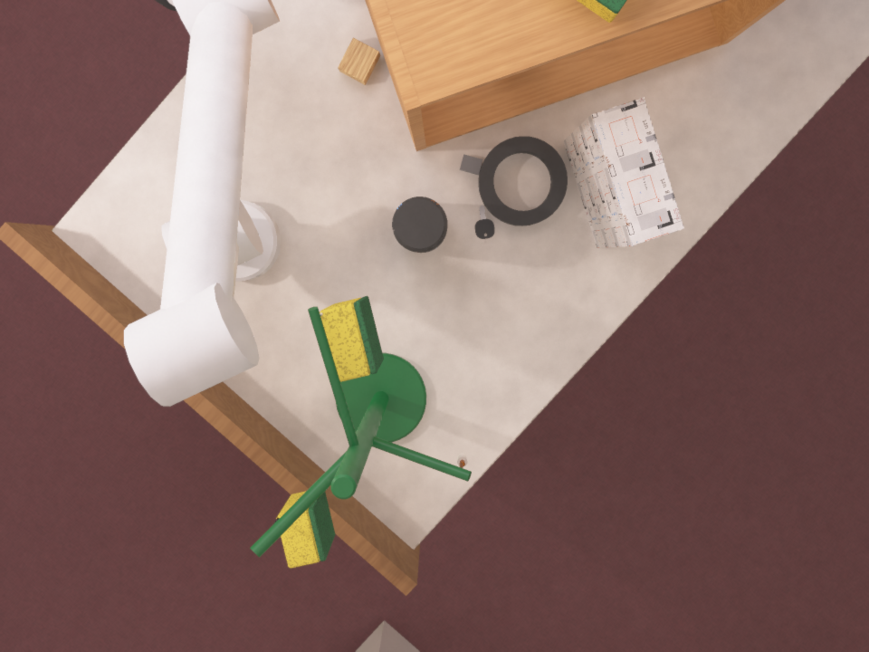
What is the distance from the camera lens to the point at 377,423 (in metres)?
0.981

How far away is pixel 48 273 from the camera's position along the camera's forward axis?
1074 millimetres

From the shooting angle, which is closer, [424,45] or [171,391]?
[171,391]

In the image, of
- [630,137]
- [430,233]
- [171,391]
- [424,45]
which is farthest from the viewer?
[430,233]

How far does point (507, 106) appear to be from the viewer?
114.8 cm

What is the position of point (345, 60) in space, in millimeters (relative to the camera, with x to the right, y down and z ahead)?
(-113, -338, 1134)

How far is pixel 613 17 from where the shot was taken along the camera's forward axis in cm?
81.2

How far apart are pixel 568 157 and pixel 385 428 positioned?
42.9 centimetres

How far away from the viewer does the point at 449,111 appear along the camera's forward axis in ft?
3.770

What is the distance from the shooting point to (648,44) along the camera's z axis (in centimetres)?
114.0

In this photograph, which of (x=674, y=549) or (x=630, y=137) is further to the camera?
(x=674, y=549)

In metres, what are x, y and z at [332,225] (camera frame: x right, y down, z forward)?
(-0.134, -0.132, 1.175)

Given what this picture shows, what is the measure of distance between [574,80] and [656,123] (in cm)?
12.3

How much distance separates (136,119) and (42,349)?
53.4 cm

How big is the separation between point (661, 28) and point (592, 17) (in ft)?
1.152

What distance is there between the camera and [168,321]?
75.0 cm

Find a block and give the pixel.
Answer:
(358, 61)

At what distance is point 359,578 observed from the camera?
1.968 m
